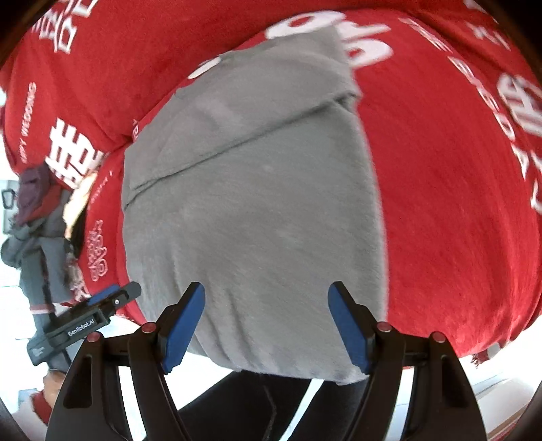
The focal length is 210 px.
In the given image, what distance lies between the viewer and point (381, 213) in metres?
0.145

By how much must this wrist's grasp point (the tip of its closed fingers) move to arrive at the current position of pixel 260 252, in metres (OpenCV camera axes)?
(-0.006, -0.017, 0.062)

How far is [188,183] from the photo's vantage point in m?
0.250

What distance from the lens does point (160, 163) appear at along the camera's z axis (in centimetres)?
27.3

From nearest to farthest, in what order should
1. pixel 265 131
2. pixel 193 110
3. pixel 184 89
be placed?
1. pixel 265 131
2. pixel 193 110
3. pixel 184 89

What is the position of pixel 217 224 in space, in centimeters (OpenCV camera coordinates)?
(-5.1, -0.7, 21.7)

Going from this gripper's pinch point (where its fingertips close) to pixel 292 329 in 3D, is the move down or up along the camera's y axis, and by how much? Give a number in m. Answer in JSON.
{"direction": "down", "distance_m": 0.056}

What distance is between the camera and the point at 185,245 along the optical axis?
240mm

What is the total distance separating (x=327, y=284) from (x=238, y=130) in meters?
0.177

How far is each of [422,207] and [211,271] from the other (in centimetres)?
21.2

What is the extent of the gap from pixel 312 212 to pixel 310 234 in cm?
1.8

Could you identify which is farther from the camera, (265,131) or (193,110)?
(193,110)

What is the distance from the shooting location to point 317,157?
0.558ft

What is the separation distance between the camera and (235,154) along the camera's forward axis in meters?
0.216

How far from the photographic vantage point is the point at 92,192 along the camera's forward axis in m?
0.569

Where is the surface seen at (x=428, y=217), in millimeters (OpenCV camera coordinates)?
(128, -11, 129)

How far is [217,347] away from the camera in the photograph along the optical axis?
230 mm

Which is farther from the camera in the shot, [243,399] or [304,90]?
[243,399]

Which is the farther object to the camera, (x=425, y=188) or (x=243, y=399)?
(x=243, y=399)

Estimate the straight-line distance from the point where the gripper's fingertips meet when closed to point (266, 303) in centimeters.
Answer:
6.8

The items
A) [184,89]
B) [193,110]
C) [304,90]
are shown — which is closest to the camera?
[304,90]

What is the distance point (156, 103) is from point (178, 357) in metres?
0.510

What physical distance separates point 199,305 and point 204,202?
148 mm

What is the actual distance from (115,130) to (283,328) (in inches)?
23.82

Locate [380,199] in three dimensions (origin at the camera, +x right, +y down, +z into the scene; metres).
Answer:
(0.092, -0.026, 0.149)

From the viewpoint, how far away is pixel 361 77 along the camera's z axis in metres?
0.161

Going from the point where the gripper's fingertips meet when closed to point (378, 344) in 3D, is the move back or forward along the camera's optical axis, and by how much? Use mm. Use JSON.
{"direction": "back", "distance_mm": 63}
